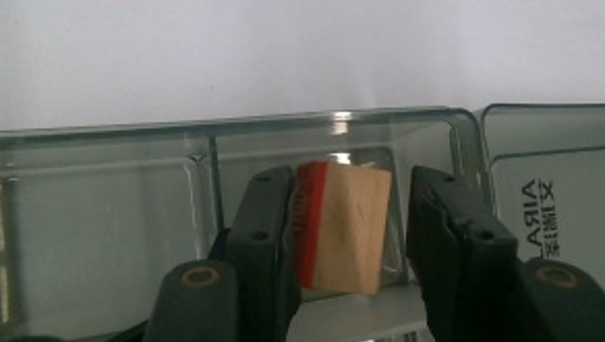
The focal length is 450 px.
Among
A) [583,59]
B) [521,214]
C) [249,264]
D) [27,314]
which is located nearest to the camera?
[249,264]

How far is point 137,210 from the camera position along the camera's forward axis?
0.413 ft

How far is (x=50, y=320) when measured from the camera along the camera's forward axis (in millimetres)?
118

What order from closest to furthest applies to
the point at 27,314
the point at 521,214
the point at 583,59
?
the point at 27,314 → the point at 521,214 → the point at 583,59

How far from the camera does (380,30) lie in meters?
0.153

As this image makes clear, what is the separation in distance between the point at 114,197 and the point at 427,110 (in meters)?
0.087

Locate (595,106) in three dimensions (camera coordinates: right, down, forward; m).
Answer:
(0.105, -0.023, 0.158)

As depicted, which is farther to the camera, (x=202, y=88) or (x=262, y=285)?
(x=202, y=88)

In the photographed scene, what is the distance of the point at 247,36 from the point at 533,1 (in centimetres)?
11.4

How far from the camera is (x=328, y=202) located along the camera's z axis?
8.8 cm

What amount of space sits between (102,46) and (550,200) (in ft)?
0.484

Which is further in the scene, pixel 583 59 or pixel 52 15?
pixel 583 59

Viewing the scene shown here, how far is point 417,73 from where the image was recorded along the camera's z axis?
0.509 feet

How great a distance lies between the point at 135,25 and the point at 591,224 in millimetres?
165

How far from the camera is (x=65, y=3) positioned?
0.413 ft

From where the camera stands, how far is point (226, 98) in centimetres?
13.6

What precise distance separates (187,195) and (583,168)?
13.4 centimetres

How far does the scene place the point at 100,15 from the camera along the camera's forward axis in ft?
0.421

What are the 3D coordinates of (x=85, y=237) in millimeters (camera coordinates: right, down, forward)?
(-58, 18, 122)

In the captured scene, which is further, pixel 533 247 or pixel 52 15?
pixel 533 247

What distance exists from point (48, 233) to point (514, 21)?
0.564 feet

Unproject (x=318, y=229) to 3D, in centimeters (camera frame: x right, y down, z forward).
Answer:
(0.3, 1.1, 8.7)

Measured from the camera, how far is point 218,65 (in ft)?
0.447
